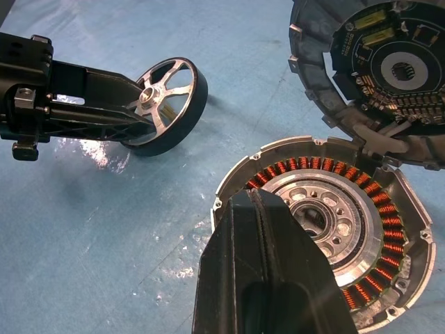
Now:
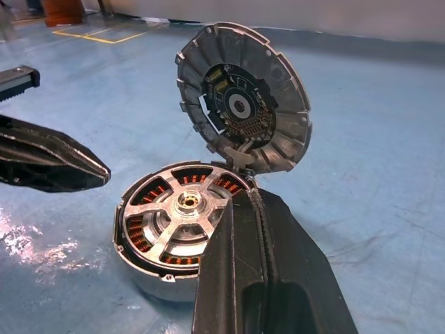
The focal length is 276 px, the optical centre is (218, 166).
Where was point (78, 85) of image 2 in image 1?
[139, 15]
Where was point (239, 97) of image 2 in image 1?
[409, 57]
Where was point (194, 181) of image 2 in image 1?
[305, 167]
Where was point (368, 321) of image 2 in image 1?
out of view
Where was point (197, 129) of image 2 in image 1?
[311, 97]
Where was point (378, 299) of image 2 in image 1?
out of view
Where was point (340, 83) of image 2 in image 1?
out of view
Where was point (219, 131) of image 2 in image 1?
[348, 100]
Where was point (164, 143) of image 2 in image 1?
[249, 94]
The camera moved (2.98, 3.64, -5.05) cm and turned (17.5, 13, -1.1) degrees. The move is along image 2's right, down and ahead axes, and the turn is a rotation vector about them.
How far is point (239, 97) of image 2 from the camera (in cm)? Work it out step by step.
Match in image 1: (409, 57)
Lens distortion: small
With the camera's turn undone = (409, 57) rotated by (-17.5, -13, 1.1) degrees = (320, 156)
Disparity in x = 320 - 239 = 81 px
Pixels from centre = 320 - 218 = 102 px
Depth = (focal length * move right - pixels from centre * move ahead) / disparity = (276 * 2.98 - 102 * (-5.05)) / 81 = (822.48 - (-515.1)) / 81 = 1337.58 / 81 = 16.5 cm
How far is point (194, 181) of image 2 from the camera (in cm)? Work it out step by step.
Match in image 1: (305, 167)
Lens distortion: small
With the camera's turn undone = (305, 167) rotated by (-17.5, -13, 1.1) degrees = (241, 254)
Disparity in y = 254 - 181 = 73 px
Pixels from centre = 254 - 166 = 88 px
Depth = (focal length * move down - pixels from centre * move ahead) / disparity = (276 * 3.64 - 88 * (-5.05)) / 73 = (1004.64 - (-444.4)) / 73 = 1449.04 / 73 = 19.8 cm
